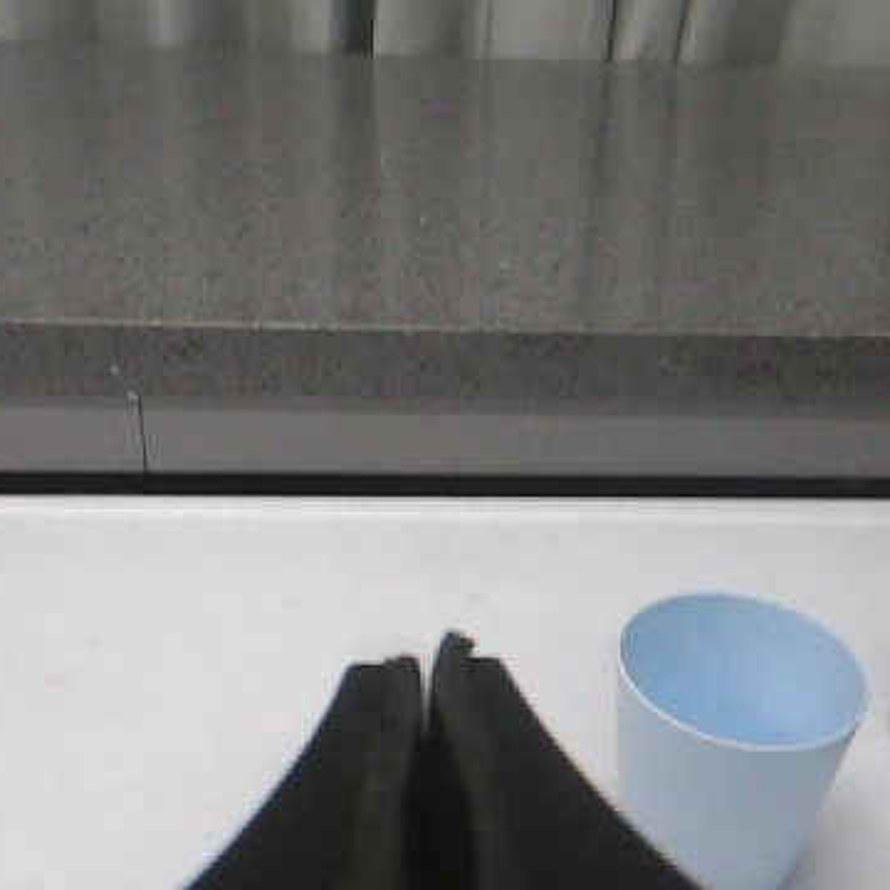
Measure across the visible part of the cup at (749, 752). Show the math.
Physical span ~ 6.6 cm
Endpoints: (619, 693), (826, 787)
Span in pixels = sqrt((826 - 619)**2 + (787 - 693)**2) = 227 px
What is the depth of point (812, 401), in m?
0.587
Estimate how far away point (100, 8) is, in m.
1.118
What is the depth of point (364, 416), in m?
0.593
